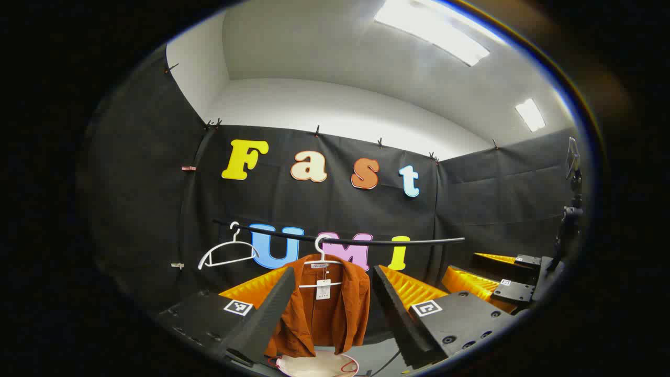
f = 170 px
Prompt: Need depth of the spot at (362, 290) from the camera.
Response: I'd say 0.455 metres.

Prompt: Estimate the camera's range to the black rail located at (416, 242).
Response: Looks like 0.368 metres.

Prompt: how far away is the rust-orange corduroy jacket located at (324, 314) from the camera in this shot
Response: About 0.399 metres from the camera.

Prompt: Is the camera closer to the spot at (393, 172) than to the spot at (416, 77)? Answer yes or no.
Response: yes

